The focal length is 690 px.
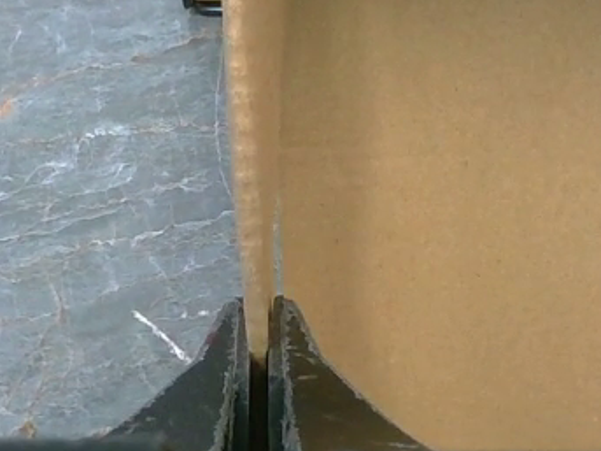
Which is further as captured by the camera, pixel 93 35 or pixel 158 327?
pixel 93 35

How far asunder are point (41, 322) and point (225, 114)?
0.121 metres

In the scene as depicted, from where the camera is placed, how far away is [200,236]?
0.895ft

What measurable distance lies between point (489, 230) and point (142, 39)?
232 millimetres

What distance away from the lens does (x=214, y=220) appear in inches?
10.92

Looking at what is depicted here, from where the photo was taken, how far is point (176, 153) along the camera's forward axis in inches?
11.77

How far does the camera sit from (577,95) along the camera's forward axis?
173mm

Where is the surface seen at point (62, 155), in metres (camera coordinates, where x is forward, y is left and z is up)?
(0.301, 0.106, 0.031)

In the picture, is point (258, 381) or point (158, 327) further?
point (158, 327)

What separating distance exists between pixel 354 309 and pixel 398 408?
0.091ft

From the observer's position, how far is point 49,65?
336 mm

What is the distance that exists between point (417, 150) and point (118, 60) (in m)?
0.212

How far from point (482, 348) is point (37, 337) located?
0.161 metres

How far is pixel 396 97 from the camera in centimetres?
17.1

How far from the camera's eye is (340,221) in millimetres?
172

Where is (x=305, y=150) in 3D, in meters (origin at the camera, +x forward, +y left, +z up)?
(0.170, -0.001, 0.018)

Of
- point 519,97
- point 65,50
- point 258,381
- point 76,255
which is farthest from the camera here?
point 65,50

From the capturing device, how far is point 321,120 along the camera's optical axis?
6.70 inches

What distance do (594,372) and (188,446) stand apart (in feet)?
0.455

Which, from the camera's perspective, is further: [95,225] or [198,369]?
[95,225]

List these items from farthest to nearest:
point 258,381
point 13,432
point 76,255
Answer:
point 76,255
point 13,432
point 258,381

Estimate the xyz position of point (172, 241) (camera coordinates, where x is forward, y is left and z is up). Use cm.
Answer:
(27.2, 5.1, -0.6)

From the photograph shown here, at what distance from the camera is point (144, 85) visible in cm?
32.6
